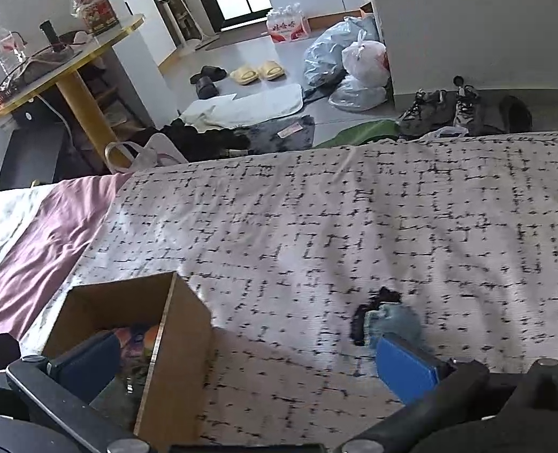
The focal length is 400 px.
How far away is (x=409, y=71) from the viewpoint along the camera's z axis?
1.368 m

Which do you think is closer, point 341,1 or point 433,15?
point 433,15

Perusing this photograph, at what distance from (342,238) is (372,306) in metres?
0.120

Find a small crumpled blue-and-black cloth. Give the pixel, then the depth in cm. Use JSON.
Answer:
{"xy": [388, 319], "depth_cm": 34.8}

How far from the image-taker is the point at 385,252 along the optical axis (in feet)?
1.452

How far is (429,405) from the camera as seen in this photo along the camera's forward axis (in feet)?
0.228

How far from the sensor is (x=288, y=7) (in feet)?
7.595

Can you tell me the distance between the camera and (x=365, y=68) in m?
1.426

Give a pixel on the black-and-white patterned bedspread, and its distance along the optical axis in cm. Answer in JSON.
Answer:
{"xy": [450, 217], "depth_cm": 45.2}

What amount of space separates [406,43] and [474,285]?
1.195 meters

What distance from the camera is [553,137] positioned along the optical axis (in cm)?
47.3

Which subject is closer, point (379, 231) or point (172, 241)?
point (379, 231)

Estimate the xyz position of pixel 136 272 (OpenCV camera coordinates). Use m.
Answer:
(-0.206, 0.067, 0.553)

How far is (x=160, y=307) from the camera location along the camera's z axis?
412 mm

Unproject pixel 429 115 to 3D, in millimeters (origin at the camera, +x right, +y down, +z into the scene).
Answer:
(527, -383, 1281)

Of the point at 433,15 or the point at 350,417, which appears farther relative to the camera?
the point at 433,15

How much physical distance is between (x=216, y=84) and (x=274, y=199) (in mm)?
1865

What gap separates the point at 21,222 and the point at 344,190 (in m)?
0.756

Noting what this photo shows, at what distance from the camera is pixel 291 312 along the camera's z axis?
0.429m
